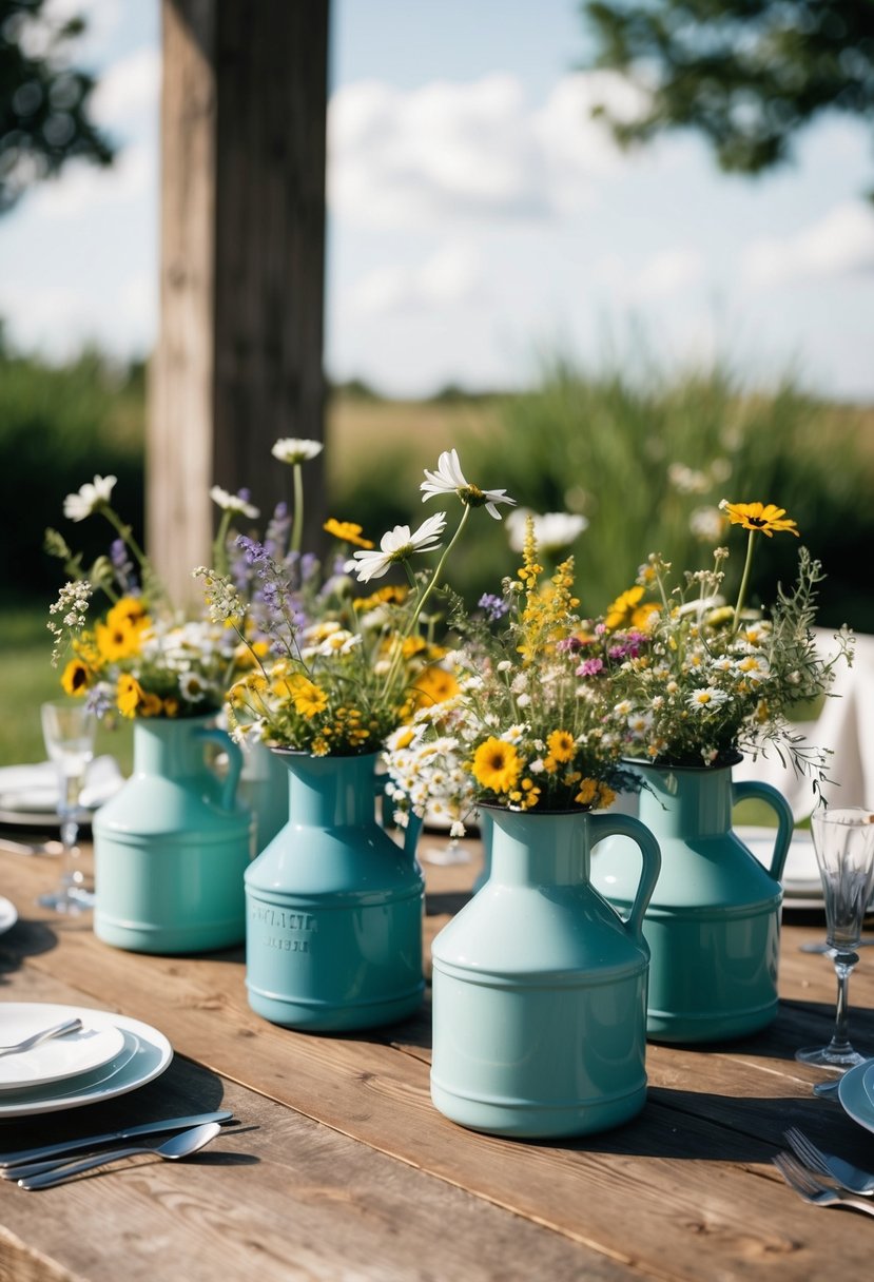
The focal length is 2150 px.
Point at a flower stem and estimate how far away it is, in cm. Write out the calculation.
Position in the image: (422, 603)
Endpoints: (384, 690), (468, 505)
Span in the image = √((468 − 384)² + (690 − 505)²) = 203 px
Actual span ≈ 14.5 cm
Depth = focal length × actual span / span in the image = 2150 × 14.5 / 203 = 153.6 cm
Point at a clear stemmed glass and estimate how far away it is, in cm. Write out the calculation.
Position in the image: (72, 770)
Endpoints: (70, 702), (70, 910)
Span in the image = 910 − 702 = 208 px
Actual span ≈ 17.8 cm
Depth = focal length × actual span / span in the image = 2150 × 17.8 / 208 = 184.0 cm
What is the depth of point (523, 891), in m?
1.38
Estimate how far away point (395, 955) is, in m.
1.53
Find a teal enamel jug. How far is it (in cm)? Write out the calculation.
Position in the image: (543, 986)
Endpoints: (521, 1138), (564, 812)
Span in the image = √((564 − 521)² + (1138 − 812)²) = 329 px
Actual span ≈ 20.9 cm
Depth = focal length × actual span / span in the image = 2150 × 20.9 / 329 = 136.6 cm
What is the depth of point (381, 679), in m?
1.57
